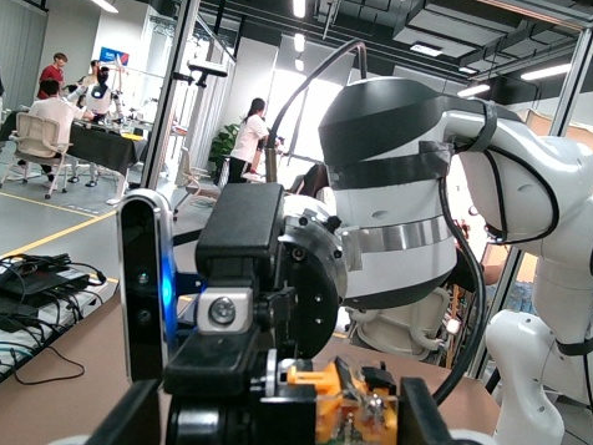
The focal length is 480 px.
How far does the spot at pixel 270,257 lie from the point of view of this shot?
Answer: 191 mm
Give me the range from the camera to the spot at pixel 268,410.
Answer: 139 mm
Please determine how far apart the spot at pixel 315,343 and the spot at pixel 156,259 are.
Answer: 114 mm
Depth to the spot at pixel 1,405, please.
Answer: 892 mm
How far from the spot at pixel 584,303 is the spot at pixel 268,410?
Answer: 706 mm
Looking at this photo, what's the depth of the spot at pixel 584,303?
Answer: 694 mm
